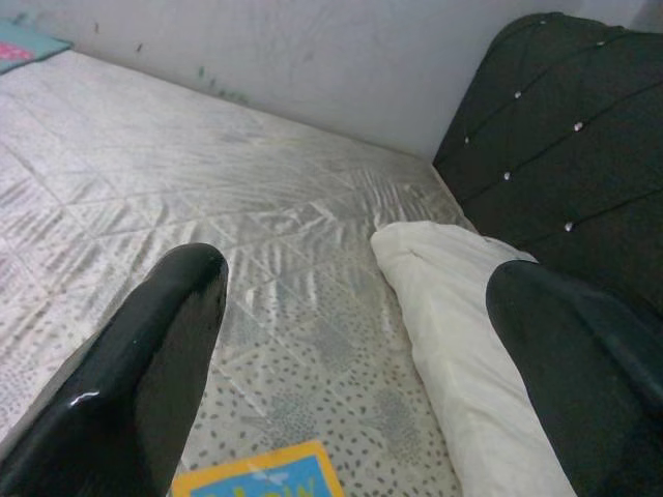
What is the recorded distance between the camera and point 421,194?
4.123ft

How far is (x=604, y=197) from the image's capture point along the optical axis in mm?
836

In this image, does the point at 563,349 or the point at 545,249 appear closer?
the point at 563,349

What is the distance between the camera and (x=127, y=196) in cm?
75.6

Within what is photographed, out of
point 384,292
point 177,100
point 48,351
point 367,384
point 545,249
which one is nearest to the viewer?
point 48,351

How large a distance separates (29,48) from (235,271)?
974 mm

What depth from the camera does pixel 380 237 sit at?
33.16 inches

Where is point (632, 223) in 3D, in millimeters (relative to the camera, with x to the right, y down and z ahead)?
(542, -45, 771)

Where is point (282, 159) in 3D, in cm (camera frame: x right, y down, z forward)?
(-14.5, -23.4, 112.2)

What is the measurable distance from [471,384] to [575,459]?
46.9 cm

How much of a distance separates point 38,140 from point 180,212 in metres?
0.32

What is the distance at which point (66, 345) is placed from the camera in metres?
0.48

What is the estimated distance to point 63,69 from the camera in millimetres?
1110

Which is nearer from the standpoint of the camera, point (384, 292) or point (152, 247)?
point (152, 247)

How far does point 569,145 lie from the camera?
94.1cm

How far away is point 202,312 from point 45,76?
1255mm

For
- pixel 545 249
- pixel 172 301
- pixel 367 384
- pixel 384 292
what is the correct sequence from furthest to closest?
pixel 545 249, pixel 384 292, pixel 367 384, pixel 172 301

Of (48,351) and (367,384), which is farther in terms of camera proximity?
(367,384)

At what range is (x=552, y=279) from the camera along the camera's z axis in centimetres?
8.8

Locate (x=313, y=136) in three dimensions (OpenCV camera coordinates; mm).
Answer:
(-74, -358, 1350)

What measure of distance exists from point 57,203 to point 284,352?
444 mm

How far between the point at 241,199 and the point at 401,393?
1.674 ft

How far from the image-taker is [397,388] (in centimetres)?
61.1
